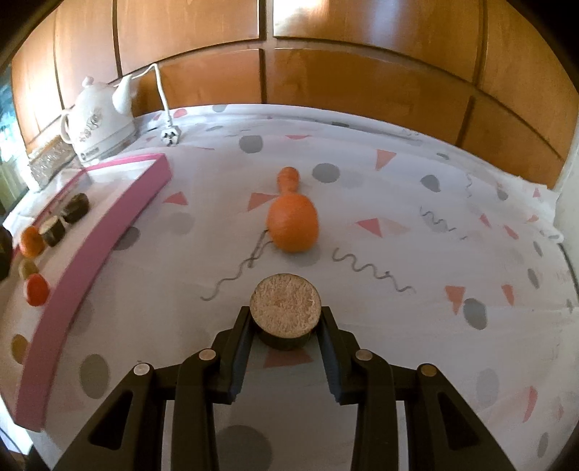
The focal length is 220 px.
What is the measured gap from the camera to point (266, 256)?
0.522ft

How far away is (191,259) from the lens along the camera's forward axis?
152mm

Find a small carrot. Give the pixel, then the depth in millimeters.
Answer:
[288, 179], 201 millimeters

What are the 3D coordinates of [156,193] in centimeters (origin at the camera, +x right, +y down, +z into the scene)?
(-13.4, -6.2, 20.2)

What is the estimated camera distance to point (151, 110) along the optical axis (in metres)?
0.376

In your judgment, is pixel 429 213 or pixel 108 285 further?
pixel 429 213

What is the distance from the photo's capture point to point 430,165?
0.224 metres

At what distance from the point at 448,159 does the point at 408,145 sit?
0.265ft

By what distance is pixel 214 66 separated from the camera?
0.298 meters

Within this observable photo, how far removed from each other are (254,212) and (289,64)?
1.016 feet

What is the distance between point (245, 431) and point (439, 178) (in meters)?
0.321

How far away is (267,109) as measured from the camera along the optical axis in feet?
1.095

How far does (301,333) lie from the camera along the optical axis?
9.7 cm

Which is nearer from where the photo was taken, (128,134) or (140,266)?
(140,266)

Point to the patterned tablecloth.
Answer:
[452,254]

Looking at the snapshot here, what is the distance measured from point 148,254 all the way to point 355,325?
0.522 feet

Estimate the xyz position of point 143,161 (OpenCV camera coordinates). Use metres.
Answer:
(-0.166, -0.107, 0.209)

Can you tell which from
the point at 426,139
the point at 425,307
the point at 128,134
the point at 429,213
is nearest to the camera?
the point at 425,307

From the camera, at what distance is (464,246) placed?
0.558 feet
